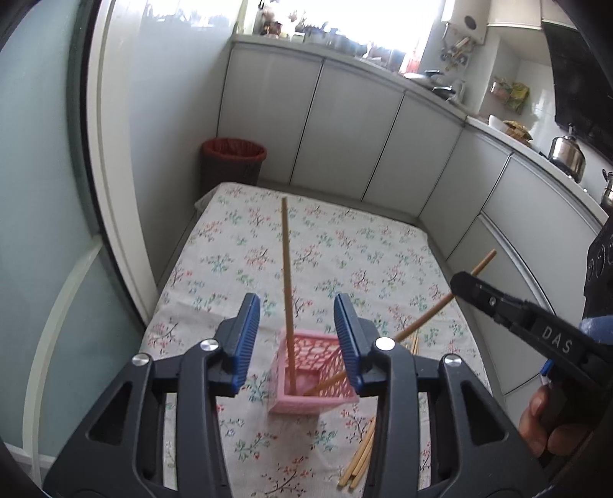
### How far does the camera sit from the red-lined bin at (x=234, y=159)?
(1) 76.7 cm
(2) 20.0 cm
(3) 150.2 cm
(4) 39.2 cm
(1) 76.7 cm

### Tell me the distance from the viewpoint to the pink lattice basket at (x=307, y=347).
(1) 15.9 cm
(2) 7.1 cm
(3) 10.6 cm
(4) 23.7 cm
(4) 23.7 cm

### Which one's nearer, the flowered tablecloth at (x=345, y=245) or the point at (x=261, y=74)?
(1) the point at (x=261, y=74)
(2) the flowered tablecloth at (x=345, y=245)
(2) the flowered tablecloth at (x=345, y=245)

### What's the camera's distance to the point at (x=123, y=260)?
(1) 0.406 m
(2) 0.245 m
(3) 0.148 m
(2) 0.245 m

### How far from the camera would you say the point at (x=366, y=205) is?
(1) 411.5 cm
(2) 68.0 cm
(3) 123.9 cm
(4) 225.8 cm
(3) 123.9 cm

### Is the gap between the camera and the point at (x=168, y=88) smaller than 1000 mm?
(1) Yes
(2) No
(1) Yes

